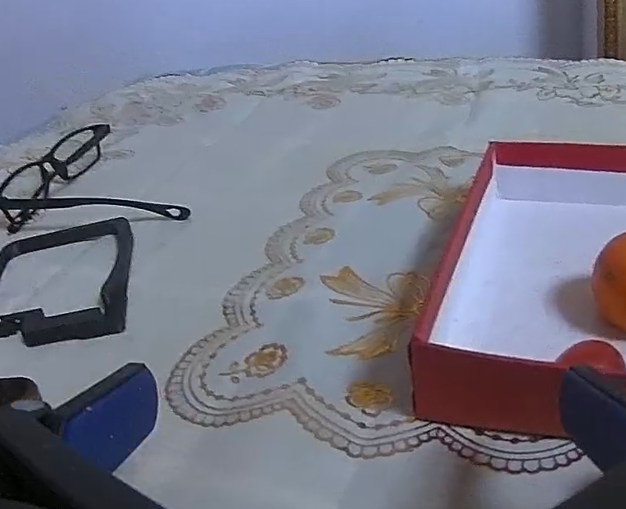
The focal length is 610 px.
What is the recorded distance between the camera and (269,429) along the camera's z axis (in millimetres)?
206

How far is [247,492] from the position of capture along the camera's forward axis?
0.183 metres

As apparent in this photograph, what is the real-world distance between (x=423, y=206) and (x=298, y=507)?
20.7 centimetres

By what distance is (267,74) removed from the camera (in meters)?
0.708

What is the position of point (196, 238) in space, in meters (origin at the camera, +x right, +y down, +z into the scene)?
(-0.067, -0.009, 0.348)

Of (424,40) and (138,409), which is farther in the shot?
(424,40)

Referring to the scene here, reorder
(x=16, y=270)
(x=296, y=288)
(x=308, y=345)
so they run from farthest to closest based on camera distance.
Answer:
(x=16, y=270), (x=296, y=288), (x=308, y=345)

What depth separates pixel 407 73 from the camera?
0.632m

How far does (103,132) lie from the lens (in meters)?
0.478

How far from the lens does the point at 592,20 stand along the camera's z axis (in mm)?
817

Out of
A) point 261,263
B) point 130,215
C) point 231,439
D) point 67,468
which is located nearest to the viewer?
point 67,468

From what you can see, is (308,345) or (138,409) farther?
(308,345)

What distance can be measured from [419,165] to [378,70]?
0.299 metres

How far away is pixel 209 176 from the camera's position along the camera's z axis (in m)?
0.432

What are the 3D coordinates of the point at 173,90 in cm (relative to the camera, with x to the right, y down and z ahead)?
(-17.0, -19.5, 70.5)

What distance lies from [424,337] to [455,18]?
85.0 cm

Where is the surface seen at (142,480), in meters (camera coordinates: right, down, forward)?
(-0.058, 0.076, 0.191)

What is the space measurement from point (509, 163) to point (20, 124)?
109.2 centimetres

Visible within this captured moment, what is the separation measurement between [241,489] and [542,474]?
9.4 centimetres

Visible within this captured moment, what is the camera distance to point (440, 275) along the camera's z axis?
0.728ft

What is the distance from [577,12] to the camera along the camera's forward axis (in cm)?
87.3

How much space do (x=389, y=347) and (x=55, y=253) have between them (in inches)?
8.82

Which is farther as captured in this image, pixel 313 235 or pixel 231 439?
pixel 313 235
